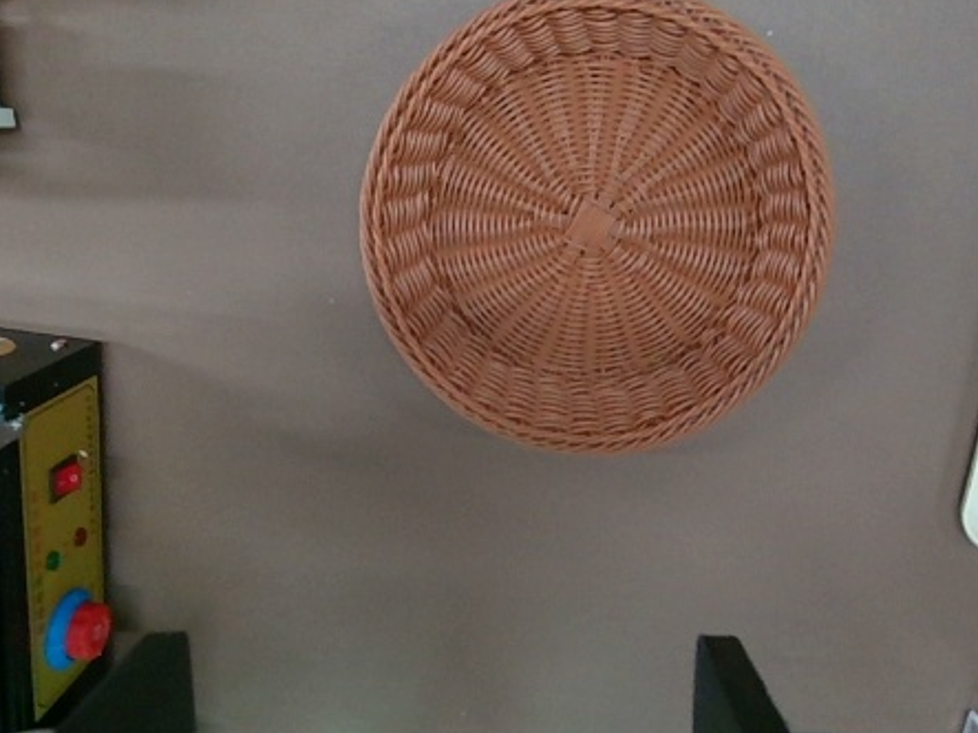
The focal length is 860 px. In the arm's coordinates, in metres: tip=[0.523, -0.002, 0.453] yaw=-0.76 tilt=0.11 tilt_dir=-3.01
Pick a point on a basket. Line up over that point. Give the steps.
Basket: pixel (599, 190)
Where the gripper would land: (537, 288)
Offset right in the image ≈ 0.041 m
Offset up in the image ≈ 0.065 m
Image right, in the arm's axes = (cos(yaw), sin(yaw)) = (cos(-0.76), sin(-0.76)) = (0.725, -0.689)
Image up, in the arm's axes = (-sin(yaw), cos(yaw)) = (0.689, 0.725)
Move = offset right × image right + offset up × image up = 0.041 × (0.725, -0.689) + 0.065 × (0.689, 0.725) = (0.075, 0.019) m
Goal = tip + move = (0.523, -0.002) + (0.075, 0.019) = (0.598, 0.017) m
Distance to move = √(0.075² + 0.019²) = 0.077 m
Lined up before moving (within 0.02 m)? 0.077 ≥ 0.02, so no
